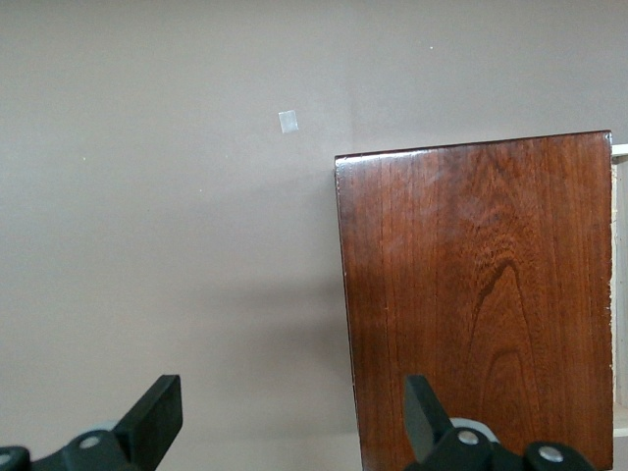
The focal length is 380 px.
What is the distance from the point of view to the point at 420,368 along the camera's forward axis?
37.9cm

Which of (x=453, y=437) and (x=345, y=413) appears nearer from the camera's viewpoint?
(x=453, y=437)

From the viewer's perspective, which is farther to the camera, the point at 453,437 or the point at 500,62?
the point at 500,62

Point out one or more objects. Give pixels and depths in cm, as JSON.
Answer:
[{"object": "wooden box", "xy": [481, 303], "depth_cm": 37.0}]

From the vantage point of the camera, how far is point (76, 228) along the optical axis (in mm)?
591

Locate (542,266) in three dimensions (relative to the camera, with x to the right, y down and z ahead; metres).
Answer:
(0.217, 0.026, 0.363)

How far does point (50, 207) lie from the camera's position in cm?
58.8

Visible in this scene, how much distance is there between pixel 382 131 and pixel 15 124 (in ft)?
1.821

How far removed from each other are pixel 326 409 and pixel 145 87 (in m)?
0.571

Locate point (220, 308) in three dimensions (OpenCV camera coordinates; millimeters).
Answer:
(-152, 108, 599)

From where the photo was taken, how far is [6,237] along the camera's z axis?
23.49 inches

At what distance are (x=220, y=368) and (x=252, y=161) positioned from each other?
33.3cm

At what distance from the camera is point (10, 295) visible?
608mm

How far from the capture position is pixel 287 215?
1.893 ft

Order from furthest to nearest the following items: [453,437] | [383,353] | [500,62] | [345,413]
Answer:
1. [345,413]
2. [500,62]
3. [383,353]
4. [453,437]

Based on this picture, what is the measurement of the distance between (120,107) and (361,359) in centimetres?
50.1

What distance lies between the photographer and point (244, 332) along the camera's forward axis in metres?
0.602

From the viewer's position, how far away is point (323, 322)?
0.596 metres
